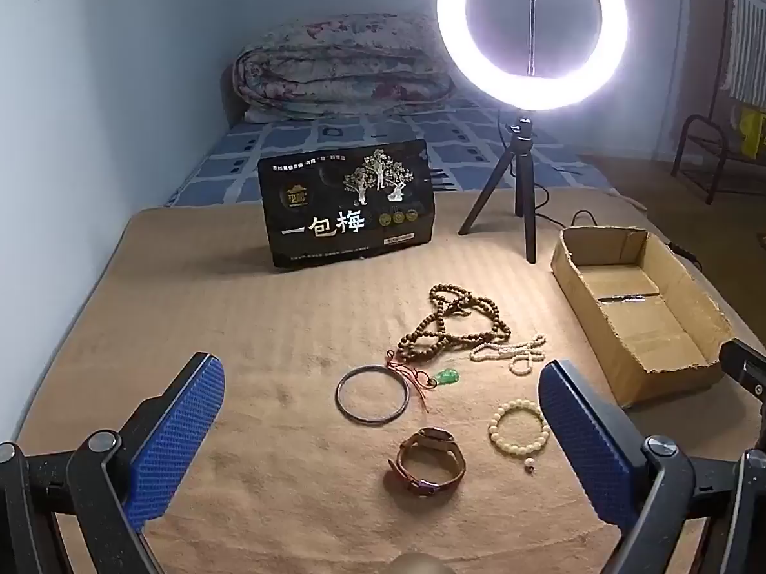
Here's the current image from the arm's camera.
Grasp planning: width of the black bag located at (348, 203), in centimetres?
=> 14.9 centimetres
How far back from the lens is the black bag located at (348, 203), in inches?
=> 21.1 inches
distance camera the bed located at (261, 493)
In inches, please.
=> 11.1 inches
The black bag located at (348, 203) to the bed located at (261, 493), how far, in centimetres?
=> 37.6 centimetres
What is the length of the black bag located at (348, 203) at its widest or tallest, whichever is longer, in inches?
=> 9.4 inches
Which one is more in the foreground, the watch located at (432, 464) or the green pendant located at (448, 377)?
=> The watch
